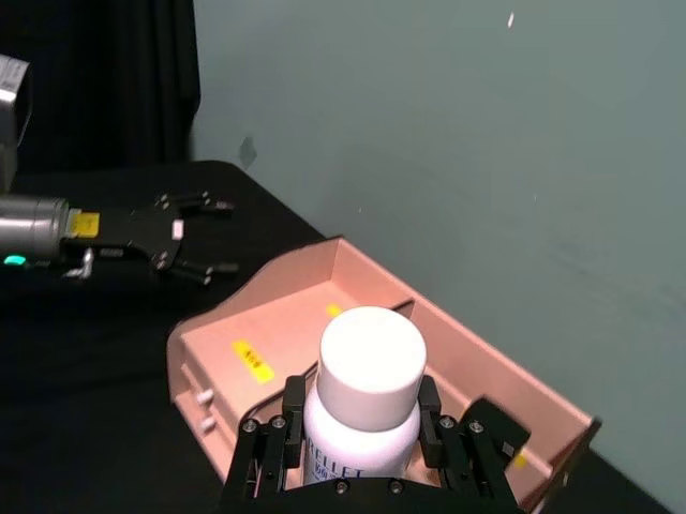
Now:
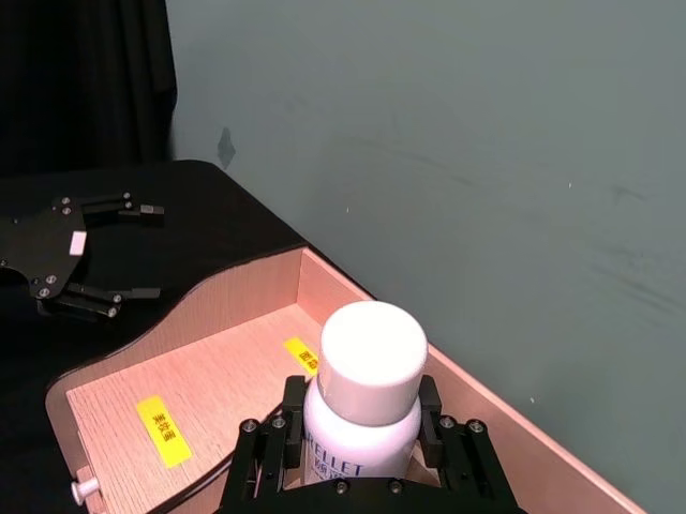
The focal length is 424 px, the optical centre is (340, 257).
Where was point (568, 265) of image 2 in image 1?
[533, 256]
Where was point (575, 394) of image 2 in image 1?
[535, 354]
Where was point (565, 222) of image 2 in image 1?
[531, 225]
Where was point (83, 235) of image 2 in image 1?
[181, 223]
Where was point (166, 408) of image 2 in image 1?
[251, 347]
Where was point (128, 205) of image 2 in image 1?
[207, 201]
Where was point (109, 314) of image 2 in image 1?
[205, 281]
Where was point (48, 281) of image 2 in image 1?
[162, 256]
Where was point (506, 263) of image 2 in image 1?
[487, 255]
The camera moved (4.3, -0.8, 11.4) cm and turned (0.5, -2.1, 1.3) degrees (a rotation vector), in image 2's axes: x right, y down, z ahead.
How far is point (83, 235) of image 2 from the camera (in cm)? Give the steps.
In image 1: (181, 223)
Lens distortion: small
Without the rotation = (181, 223) rotated by (-0.5, 2.1, -1.3) degrees = (198, 231)
Shift in x = 198 - 83 = 115 px
Pixels from centre = 198 - 340 = -142 px
Depth = (focal length × move right - pixels from centre × move ahead) / shift = (424 × 4.3 - (-142) × 11.4) / 115 = (1823.2 - (-1618.8)) / 115 = 3442 / 115 = 29.9 cm
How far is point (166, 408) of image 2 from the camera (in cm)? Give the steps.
In image 1: (251, 347)
Lens distortion: small
Without the rotation = (251, 347) rotated by (-0.5, 2.1, -1.3) degrees = (269, 352)
Shift in x = 269 - 166 = 103 px
Pixels from centre = 269 - 340 = -71 px
Depth = (focal length × move right - pixels from centre × move ahead) / shift = (424 × 4.3 - (-71) × 11.4) / 103 = (1823.2 - (-809.4)) / 103 = 2632.6 / 103 = 25.6 cm
